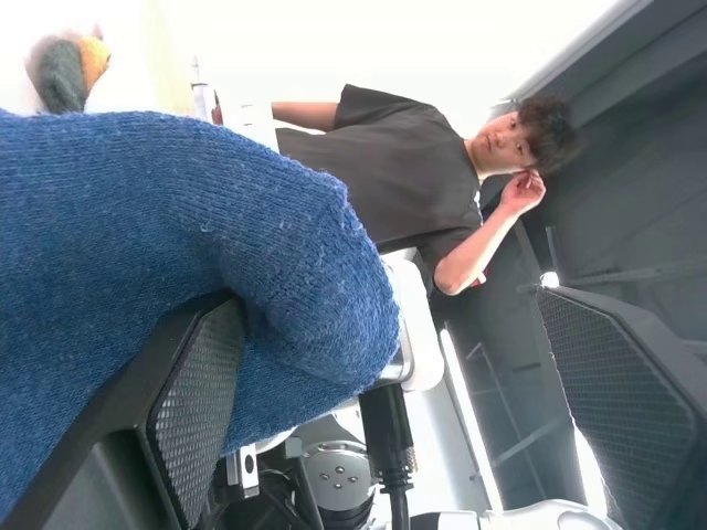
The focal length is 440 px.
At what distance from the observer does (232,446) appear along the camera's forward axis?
105 millimetres

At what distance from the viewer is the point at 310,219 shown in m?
0.081

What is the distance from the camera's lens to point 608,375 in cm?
7.4

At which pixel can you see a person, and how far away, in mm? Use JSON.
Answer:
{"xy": [398, 167], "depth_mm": 985}

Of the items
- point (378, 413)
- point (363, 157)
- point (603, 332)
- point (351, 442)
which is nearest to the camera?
point (603, 332)

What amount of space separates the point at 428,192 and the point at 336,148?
0.230m

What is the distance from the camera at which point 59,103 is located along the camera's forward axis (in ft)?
0.602

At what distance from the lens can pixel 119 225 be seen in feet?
0.275

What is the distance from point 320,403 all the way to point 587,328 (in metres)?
0.061

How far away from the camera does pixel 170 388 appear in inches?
2.43

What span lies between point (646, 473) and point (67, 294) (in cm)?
10.7

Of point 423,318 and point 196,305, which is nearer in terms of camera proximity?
point 196,305

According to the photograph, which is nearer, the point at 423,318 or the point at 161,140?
the point at 161,140

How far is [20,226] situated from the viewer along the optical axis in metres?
0.078

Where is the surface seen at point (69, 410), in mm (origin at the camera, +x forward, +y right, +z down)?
(94, -63, 31)

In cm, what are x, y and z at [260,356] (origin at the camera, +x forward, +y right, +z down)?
(10.1, -2.2, 2.0)

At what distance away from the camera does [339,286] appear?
8.5cm
